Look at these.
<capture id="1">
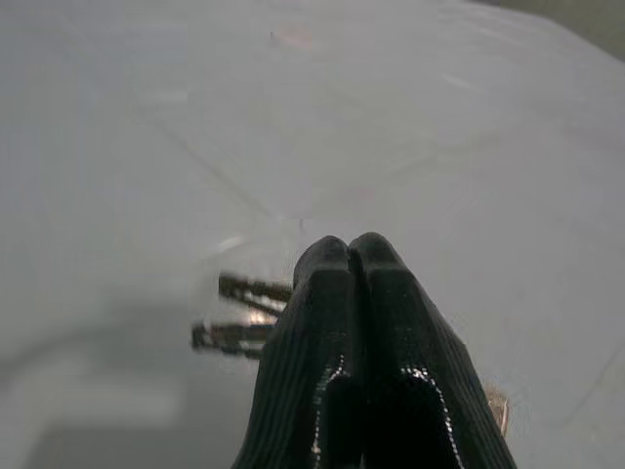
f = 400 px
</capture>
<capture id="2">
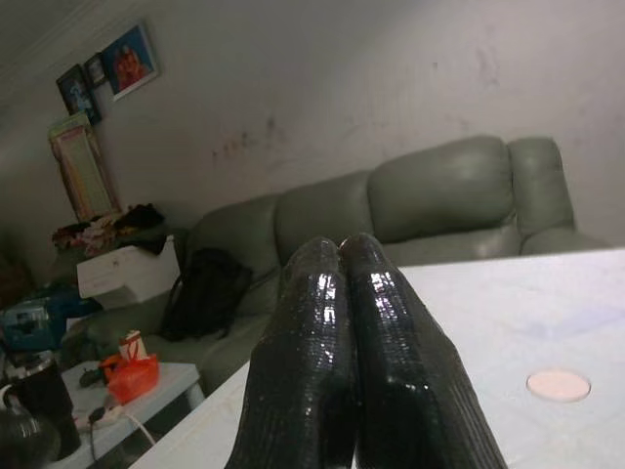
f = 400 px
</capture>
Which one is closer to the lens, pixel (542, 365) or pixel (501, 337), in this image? pixel (542, 365)
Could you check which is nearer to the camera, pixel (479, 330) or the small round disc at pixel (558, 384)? small round disc at pixel (558, 384)
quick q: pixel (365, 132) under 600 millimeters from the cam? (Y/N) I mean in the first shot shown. Y
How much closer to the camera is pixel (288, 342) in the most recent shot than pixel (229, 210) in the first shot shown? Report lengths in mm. 95
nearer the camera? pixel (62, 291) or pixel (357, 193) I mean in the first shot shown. pixel (62, 291)
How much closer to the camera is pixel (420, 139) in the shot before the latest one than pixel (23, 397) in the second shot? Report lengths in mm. 699
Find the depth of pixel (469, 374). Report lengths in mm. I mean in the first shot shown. 64
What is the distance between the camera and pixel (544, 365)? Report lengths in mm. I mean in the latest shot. 391
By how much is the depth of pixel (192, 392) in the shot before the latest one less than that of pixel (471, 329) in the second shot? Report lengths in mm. 397
